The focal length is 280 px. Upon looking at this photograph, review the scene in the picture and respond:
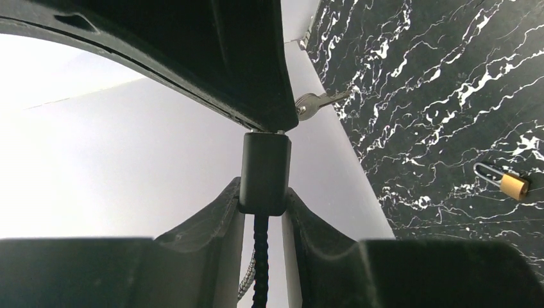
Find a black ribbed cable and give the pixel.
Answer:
[260, 256]

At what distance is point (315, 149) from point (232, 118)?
70.8 centimetres

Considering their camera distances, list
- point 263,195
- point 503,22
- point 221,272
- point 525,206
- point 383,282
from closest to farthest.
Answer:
point 383,282
point 221,272
point 263,195
point 503,22
point 525,206

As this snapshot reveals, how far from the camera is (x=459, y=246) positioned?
0.033 meters

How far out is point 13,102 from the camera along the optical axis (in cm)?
74.5

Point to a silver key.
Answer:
(319,101)

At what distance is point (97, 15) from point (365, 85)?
640 millimetres

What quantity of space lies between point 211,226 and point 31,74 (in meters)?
0.844

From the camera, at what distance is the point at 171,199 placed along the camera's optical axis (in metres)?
0.741

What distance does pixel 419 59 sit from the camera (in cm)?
46.5

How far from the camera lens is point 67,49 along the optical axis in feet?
2.099

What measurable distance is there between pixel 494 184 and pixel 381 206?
0.356 metres

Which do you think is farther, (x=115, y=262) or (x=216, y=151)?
(x=216, y=151)

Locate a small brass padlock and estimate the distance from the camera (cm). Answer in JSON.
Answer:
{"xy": [511, 183], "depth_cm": 37.0}

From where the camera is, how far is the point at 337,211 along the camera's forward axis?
75.7cm

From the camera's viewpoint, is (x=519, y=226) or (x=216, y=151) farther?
(x=216, y=151)

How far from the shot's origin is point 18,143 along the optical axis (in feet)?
2.505

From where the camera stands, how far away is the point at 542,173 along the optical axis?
341mm

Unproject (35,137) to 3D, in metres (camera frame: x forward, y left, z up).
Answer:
(0.771, 0.651, 0.053)

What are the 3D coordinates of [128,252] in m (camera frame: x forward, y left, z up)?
(0.033, 0.017, -0.012)
